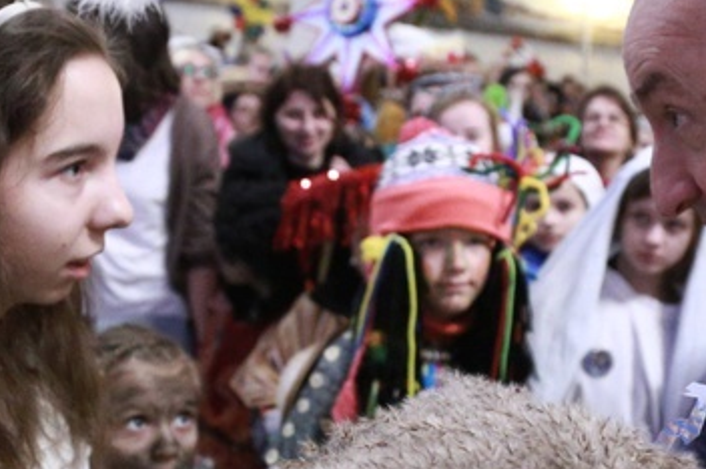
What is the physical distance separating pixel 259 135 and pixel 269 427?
1431 millimetres

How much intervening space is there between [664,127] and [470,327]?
1.98 m

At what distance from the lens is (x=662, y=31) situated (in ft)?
4.28

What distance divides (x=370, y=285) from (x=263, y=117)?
167cm

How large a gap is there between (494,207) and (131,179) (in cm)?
135

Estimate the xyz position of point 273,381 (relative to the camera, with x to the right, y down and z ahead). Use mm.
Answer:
(-259, 482, 3808)

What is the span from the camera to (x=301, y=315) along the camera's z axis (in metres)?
3.94

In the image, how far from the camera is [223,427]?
3.90 meters

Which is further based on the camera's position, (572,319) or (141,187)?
(141,187)

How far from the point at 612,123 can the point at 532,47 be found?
41.9 ft

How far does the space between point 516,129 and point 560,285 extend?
154cm

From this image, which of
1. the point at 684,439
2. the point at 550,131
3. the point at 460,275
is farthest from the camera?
the point at 550,131

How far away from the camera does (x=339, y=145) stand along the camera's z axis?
477cm

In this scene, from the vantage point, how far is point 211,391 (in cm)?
403

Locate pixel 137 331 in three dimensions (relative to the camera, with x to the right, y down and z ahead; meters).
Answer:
(-0.50, 0.22, 2.68)

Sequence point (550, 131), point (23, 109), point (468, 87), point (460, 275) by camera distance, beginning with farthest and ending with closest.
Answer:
1. point (550, 131)
2. point (468, 87)
3. point (460, 275)
4. point (23, 109)

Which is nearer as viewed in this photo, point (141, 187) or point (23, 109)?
point (23, 109)

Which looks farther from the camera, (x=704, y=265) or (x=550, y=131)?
(x=550, y=131)

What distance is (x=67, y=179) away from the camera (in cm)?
156

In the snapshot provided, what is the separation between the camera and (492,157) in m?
3.44

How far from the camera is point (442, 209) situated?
3260mm

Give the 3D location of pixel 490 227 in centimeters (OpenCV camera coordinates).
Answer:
(38, -2, 329)

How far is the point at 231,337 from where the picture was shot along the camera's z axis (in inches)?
165
